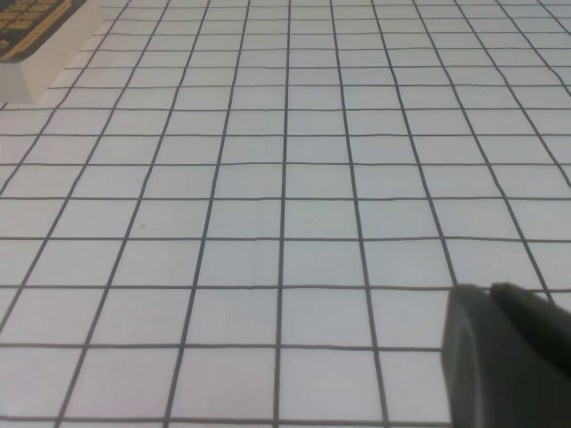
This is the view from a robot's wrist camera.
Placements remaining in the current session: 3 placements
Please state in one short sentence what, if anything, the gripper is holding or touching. The visible part of the gripper does not appear to be holding or touching any object.
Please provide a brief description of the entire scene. A white surface marked with a grid of thin dark lines fills most of the view. A thick, beige-sided object with a dark top is partly visible in the upper left corner, and a dark part of the gripper appears at the lower right. The rest of the surface is empty.
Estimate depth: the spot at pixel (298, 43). I'd estimate 0.561 m.
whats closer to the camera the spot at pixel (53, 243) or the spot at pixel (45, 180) The spot at pixel (53, 243).
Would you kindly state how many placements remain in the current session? 3 placements
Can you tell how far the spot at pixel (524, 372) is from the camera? Around 0.079 m.
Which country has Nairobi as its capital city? Nairobi is the capital city of Kenya.
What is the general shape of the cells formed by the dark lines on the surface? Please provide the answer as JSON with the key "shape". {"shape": "rectangular"}
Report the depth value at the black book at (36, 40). Maybe 0.494 m.
